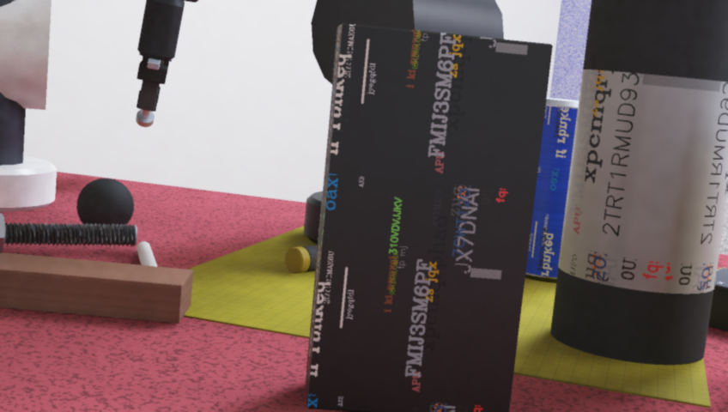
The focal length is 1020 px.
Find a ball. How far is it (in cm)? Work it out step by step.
Pixel: (105, 202)
Endpoints: (77, 201), (133, 201)
Size in pixels = 133 - 77 = 56 px
Real size ≈ 4.1 cm
Depth = focal length × real size / size in pixels = 1020 × 4.1 / 56 = 74.7 cm
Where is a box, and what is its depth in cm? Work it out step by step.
Pixel: (425, 220)
Endpoints: (320, 215), (530, 236)
Size in pixels = √((530 - 320)² + (236 - 215)²) = 211 px
Real size ≈ 8.9 cm
Depth = focal length × real size / size in pixels = 1020 × 8.9 / 211 = 43.0 cm
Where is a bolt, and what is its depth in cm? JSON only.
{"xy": [66, 233], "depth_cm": 69.5}
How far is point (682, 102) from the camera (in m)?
0.535
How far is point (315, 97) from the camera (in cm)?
430.1
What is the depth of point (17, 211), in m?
0.843
